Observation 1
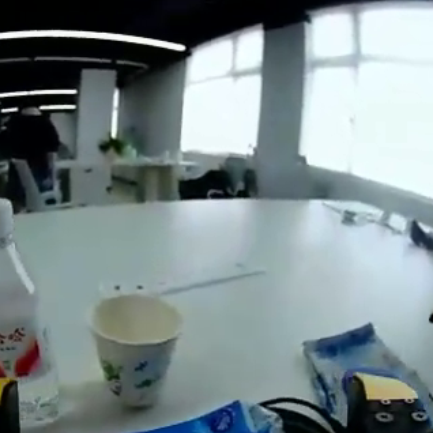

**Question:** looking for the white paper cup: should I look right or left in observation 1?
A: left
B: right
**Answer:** A

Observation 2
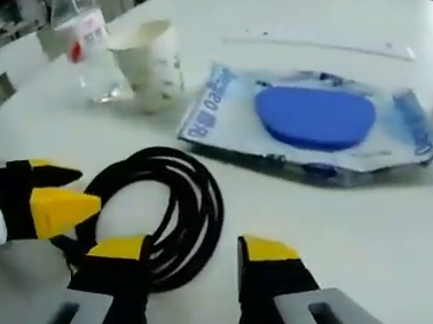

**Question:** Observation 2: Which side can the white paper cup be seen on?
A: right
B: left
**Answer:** B

